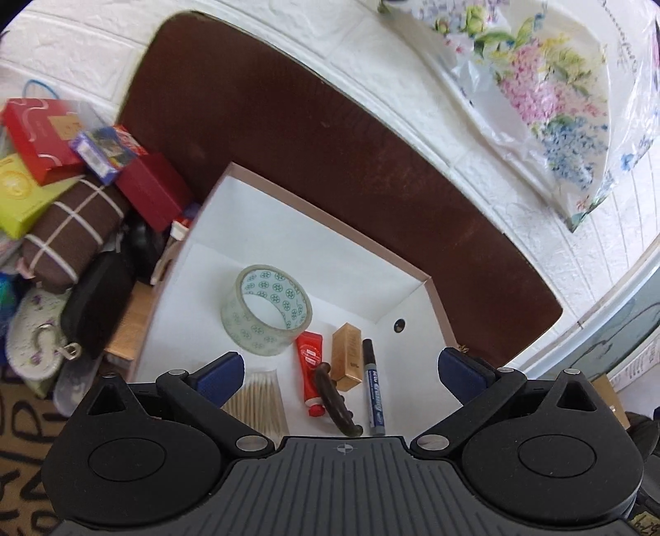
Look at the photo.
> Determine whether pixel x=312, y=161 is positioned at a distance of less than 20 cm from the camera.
No.
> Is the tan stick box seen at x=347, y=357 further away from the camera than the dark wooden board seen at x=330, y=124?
Yes.
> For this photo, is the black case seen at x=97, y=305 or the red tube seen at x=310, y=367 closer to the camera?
The black case.
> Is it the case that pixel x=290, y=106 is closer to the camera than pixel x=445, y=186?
Yes.
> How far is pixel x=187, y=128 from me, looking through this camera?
26.4 cm.
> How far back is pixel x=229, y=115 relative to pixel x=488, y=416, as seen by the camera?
19.8 cm.
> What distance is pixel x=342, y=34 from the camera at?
23.8 cm.
